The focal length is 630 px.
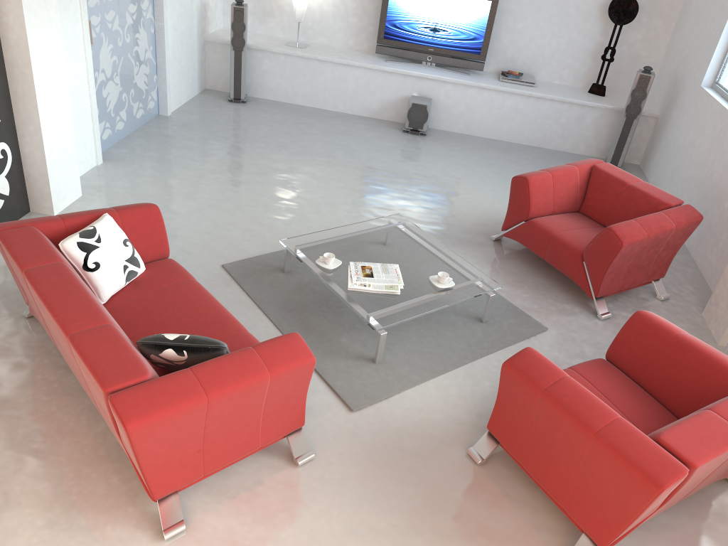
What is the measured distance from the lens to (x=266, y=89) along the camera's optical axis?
7963mm

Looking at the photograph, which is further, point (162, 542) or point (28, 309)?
point (28, 309)

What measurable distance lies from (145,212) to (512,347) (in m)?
2.51

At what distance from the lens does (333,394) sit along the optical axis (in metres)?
3.64

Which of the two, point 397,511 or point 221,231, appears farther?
point 221,231

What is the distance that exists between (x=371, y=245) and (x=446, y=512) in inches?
81.6

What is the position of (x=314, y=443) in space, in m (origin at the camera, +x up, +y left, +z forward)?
(-0.90, 0.26, 3.32)

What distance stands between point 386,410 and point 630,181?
9.68 feet

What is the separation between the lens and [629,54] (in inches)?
301

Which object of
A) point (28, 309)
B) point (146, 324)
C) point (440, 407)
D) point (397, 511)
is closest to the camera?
point (397, 511)

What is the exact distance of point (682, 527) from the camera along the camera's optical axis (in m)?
3.15

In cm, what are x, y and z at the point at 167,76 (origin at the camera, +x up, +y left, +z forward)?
(214, 214, 686)

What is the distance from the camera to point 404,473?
3.22m

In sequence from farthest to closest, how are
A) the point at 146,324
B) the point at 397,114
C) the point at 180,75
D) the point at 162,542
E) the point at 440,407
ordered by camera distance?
the point at 397,114 → the point at 180,75 → the point at 440,407 → the point at 146,324 → the point at 162,542

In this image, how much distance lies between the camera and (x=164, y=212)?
17.1 ft

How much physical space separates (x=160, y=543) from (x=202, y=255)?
2403 millimetres

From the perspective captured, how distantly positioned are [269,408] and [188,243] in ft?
7.41

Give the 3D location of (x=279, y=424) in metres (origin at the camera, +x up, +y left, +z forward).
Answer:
(-0.74, 0.42, 3.08)

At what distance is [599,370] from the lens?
3.50m

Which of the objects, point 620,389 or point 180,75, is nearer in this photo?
point 620,389

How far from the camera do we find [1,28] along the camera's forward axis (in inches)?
166

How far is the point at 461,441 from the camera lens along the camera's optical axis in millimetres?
3457

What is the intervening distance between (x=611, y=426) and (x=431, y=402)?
1.21 metres
